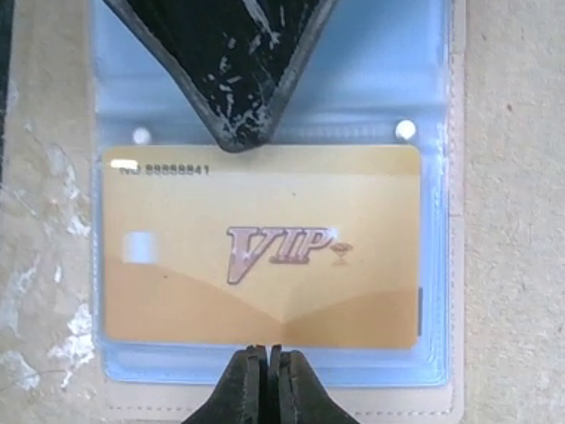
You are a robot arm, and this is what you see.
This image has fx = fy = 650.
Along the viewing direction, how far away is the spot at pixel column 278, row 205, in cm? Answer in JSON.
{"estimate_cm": 17.2}

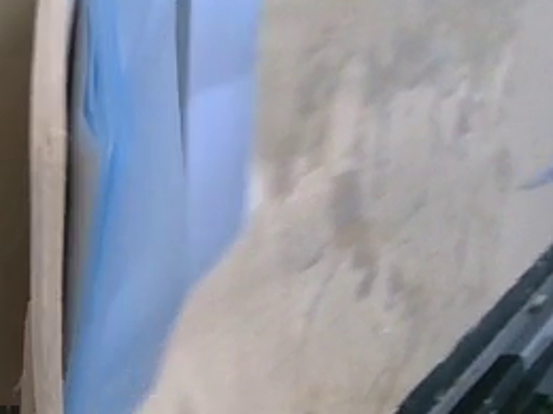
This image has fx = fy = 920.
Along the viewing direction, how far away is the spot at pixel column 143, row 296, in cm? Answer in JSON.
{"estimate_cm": 17.4}

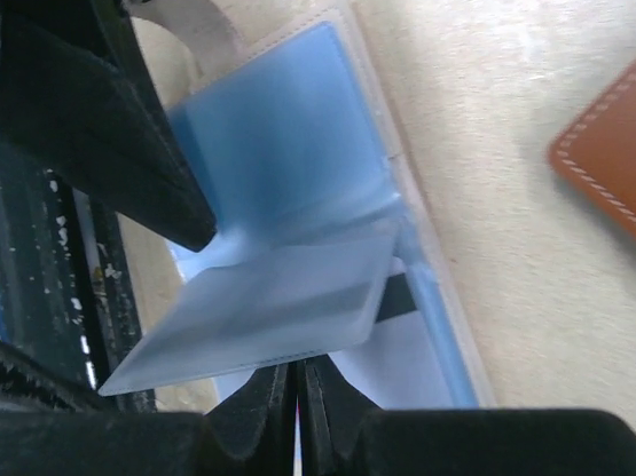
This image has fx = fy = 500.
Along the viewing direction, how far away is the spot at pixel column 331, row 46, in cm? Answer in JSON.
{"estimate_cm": 16.1}

